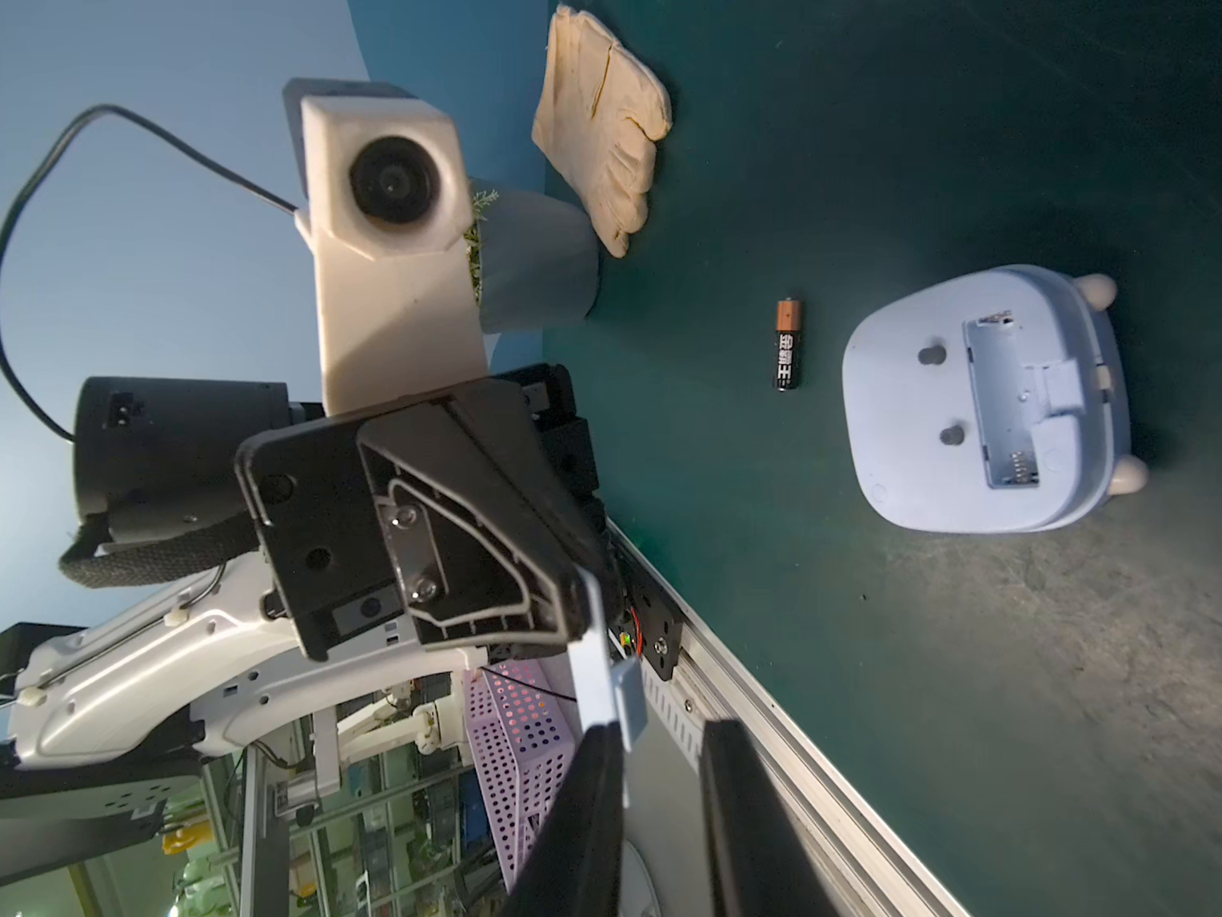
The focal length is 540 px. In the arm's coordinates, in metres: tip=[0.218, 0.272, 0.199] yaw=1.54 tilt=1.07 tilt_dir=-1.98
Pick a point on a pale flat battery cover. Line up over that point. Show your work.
Pale flat battery cover: pixel (601, 665)
Going straight down, the gripper lands at: (1132, 570)
Error right in the image ≈ -0.024 m
Error up in the image ≈ 0.006 m (measured parallel to the ground, though from here the point appears below the landing spot)
Image right, in the arm's axes = (cos(yaw), sin(yaw)) = (cos(1.54), sin(1.54)) = (0.031, 1.000)
Image up, in the arm's axes = (-sin(yaw), cos(yaw)) = (-1.000, 0.031)
Move = error right * image right + error up * image up = -0.024 * (0.031, 1.000) + 0.006 * (-1.000, 0.031) = (-0.007, -0.024) m
Goal = tip + move = (0.218, 0.272) + (-0.007, -0.024) = (0.211, 0.248) m
Distance to move = sqrt((-0.007)^2 + (-0.024)^2) = 0.025 m
Lined up to begin with (within 0.02 m)? 0.025 >= 0.02, so no
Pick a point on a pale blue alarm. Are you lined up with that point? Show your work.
Pale blue alarm: pixel (932, 400)
Going straight down, the gripper lands at: (1132, 570)
Error right in the image ≈ -0.052 m
Error up in the image ≈ 0.054 m
Image right, in the arm's axes = (cos(yaw), sin(yaw)) = (cos(1.54), sin(1.54)) = (0.031, 1.000)
Image up, in the arm's axes = (-sin(yaw), cos(yaw)) = (-1.000, 0.031)
Move = error right * image right + error up * image up = -0.052 * (0.031, 1.000) + 0.054 * (-1.000, 0.031) = (-0.056, -0.050) m
Goal = tip + move = (0.218, 0.272) + (-0.056, -0.050) = (0.162, 0.222) m
Distance to move = sqrt((-0.056)^2 + (-0.050)^2) = 0.075 m
Lined up (within 0.02 m)? 0.075 >= 0.02, so no
